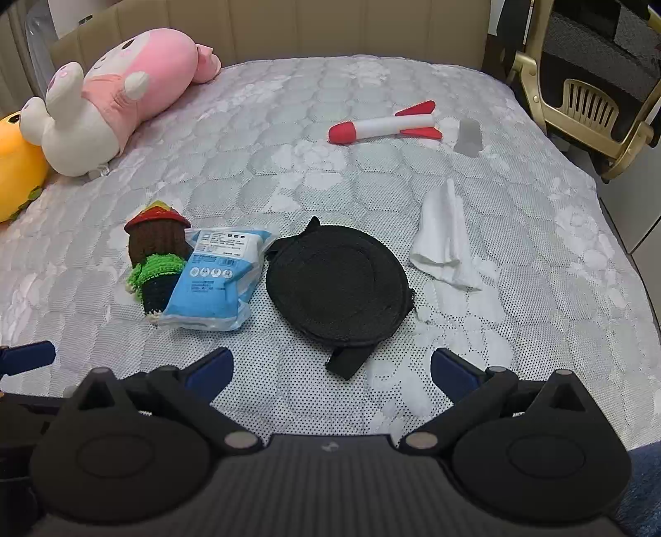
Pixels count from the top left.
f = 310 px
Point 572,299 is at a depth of 26.4 centimeters.
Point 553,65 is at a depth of 49.4 centimeters.
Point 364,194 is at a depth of 35.0 centimeters.
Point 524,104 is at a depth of 59.2 centimeters.
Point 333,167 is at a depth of 37.9 centimeters.
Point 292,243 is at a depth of 28.5 centimeters.
